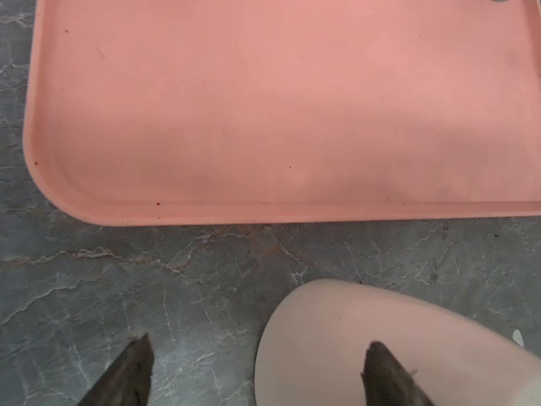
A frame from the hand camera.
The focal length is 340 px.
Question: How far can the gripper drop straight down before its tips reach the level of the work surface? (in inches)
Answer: To bring its tips level with the work surface, the hand must descend 2.7 in.

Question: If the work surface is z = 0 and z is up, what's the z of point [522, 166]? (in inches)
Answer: Relative to the work surface, the height of point [522, 166] is 0.0 in.

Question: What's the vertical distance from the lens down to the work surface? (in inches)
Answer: The camera is 6.5 in above the work surface.

